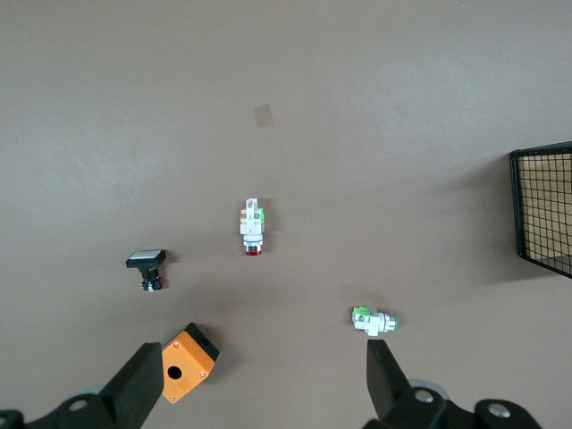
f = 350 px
Measured in 3D, the distance from point column 546, row 283 to point column 219, row 148 is 534 mm.
Point column 485, row 32 is at a depth of 472 mm.
The distance between the lens and point column 219, row 148 is 516 mm.
From where the picture was taken, point column 445, row 90 is about 486 mm away.
The distance between the lens and point column 249, row 388 is 574 mm.
